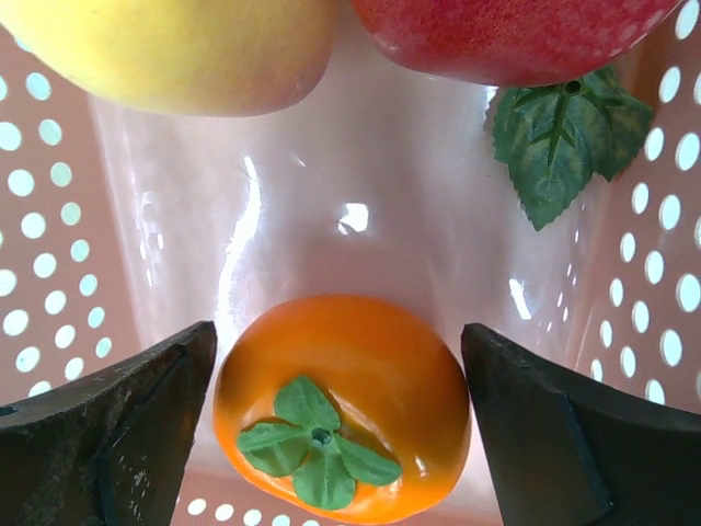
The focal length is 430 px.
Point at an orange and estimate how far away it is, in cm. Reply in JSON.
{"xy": [342, 400], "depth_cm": 11.7}
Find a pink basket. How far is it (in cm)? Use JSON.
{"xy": [329, 209], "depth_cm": 16.3}
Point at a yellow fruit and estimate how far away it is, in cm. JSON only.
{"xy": [176, 50], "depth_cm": 8.9}
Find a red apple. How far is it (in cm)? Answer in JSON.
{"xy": [515, 33], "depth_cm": 8.1}
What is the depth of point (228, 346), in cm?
19.9
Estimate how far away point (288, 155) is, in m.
0.157
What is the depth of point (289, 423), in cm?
12.0
